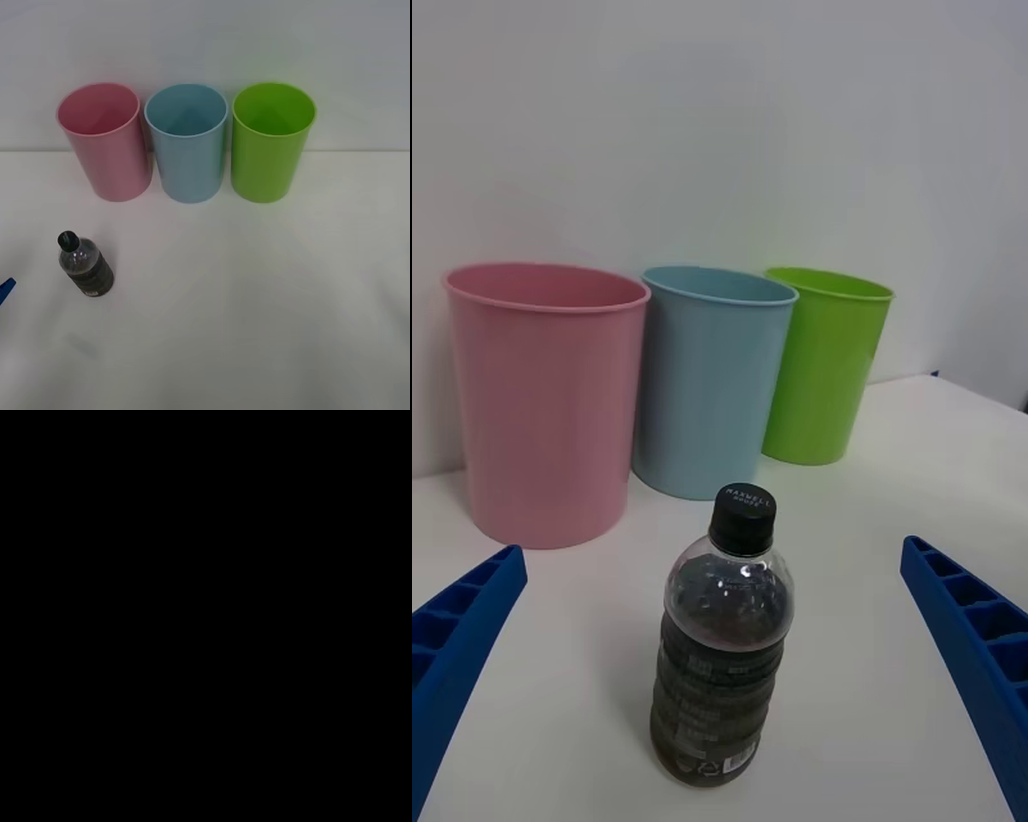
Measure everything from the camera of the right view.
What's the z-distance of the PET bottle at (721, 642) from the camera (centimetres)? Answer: 24.1 centimetres
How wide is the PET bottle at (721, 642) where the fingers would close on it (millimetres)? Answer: 66 millimetres
